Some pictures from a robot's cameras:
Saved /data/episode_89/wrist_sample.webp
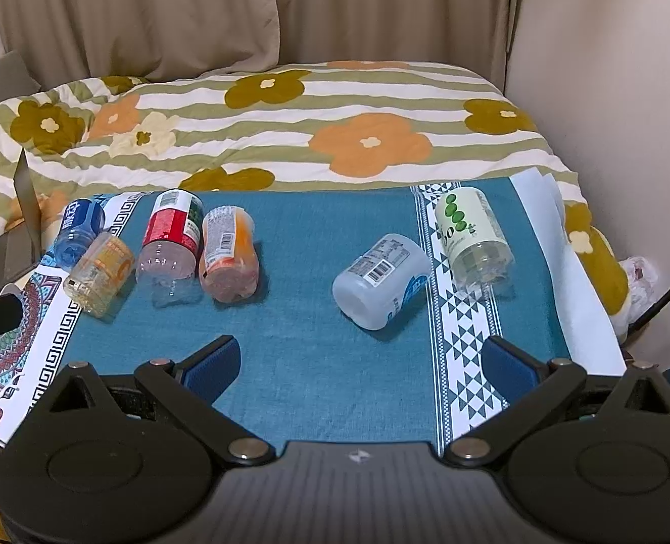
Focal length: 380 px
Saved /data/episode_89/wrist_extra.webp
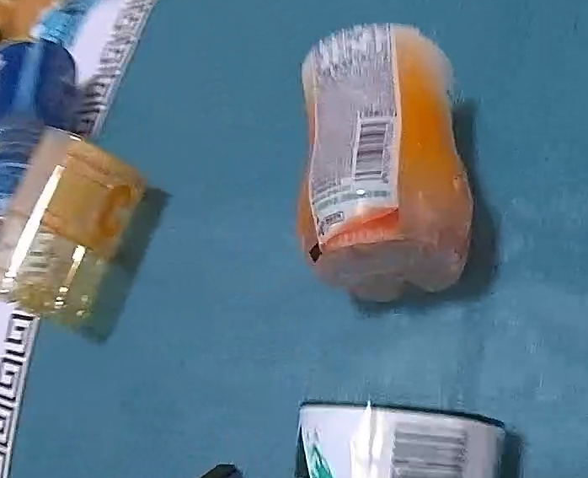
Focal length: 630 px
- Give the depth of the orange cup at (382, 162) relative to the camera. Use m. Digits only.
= 0.189
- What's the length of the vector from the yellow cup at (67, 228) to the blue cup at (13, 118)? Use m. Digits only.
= 0.086
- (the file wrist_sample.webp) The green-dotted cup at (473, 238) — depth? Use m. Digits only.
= 0.327
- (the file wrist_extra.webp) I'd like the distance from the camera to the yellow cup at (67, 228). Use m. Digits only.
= 0.262
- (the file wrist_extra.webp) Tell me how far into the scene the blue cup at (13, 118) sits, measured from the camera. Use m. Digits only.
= 0.302
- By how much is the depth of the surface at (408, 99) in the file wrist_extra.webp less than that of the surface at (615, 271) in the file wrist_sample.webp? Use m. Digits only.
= 0.306
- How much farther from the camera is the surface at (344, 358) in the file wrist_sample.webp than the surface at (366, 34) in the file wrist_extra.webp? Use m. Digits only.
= 0.114
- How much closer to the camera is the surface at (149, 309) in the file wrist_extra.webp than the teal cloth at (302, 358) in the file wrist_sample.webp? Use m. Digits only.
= 0.044
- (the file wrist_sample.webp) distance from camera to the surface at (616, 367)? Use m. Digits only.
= 0.234
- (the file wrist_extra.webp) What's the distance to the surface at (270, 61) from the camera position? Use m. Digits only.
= 0.307
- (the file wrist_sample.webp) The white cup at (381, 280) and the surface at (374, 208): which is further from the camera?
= surface at (374, 208)
